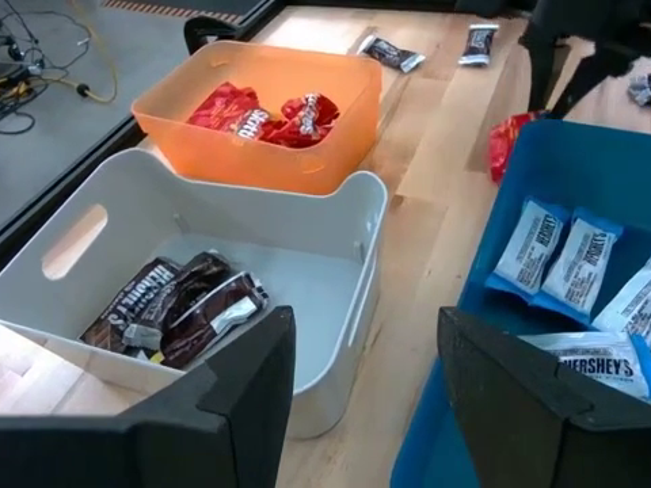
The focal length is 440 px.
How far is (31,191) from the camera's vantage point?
192.8cm

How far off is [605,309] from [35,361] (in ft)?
1.17

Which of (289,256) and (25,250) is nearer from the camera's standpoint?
(25,250)

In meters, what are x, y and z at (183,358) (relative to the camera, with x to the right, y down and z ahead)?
(-0.086, 0.070, 0.267)

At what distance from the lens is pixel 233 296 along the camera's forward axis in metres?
0.29

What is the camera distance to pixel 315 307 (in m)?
0.29

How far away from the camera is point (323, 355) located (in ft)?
0.87

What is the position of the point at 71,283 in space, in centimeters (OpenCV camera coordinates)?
(-15.9, 2.5, 27.4)

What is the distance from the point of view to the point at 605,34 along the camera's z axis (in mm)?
281

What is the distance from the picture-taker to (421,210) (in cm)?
33.5

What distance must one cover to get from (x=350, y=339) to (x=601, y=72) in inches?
10.20

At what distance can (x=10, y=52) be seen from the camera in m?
2.71

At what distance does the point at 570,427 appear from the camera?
0.06 metres

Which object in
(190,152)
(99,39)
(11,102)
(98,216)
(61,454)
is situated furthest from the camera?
(99,39)

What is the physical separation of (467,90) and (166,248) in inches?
12.54

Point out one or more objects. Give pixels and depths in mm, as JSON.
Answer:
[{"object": "grey tray", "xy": [312, 293], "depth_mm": 295}]

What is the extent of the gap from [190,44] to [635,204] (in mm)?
525
